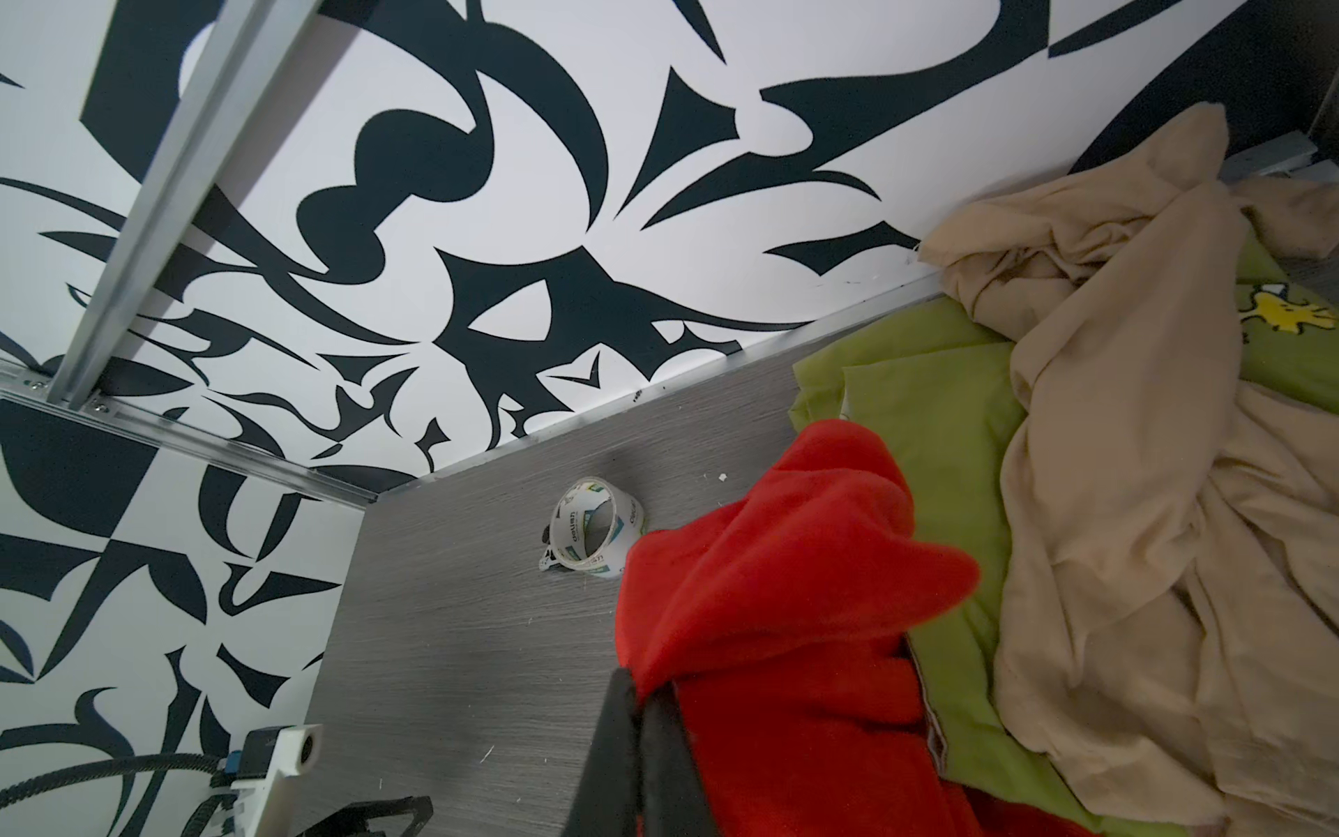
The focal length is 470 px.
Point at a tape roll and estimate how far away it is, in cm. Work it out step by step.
Pixel: (579, 513)
Edges: (586, 572), (608, 482)
Size in the image = √((608 − 586)² + (572 − 482)²) = 93 px
Physical size ≈ 9.3 cm
Depth = focal length × physical size / size in the image = 470 × 9.3 / 93 = 47.0 cm
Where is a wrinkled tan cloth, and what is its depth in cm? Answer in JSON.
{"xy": [1169, 655], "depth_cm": 19.2}
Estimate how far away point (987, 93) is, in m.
0.304
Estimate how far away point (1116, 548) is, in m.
0.209
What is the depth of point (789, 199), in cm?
37.2
